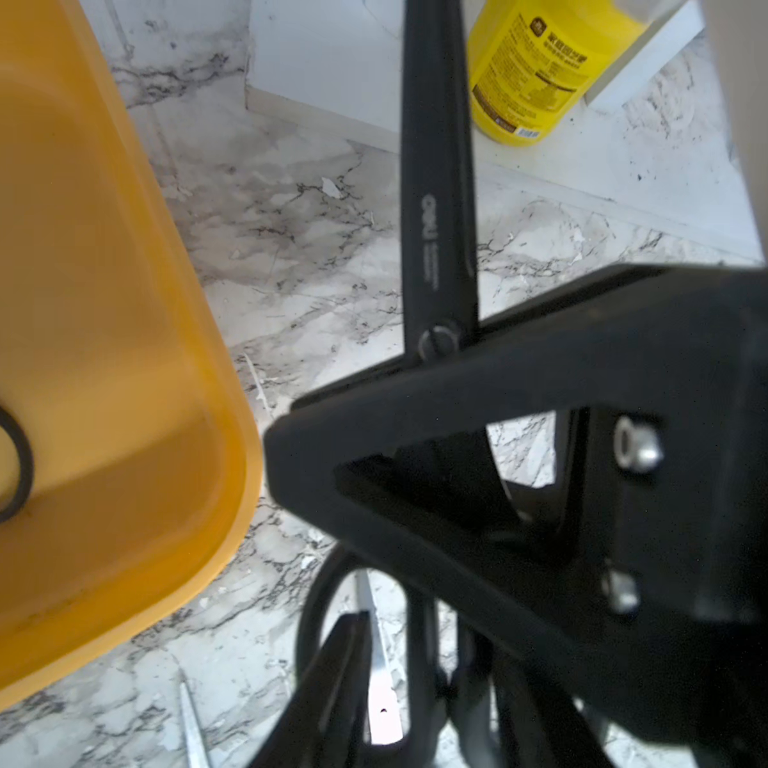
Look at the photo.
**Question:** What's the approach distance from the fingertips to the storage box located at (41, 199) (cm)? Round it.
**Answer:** Looks like 15 cm.

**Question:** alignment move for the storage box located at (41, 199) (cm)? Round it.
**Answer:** Shift 18 cm to the left and 7 cm up.

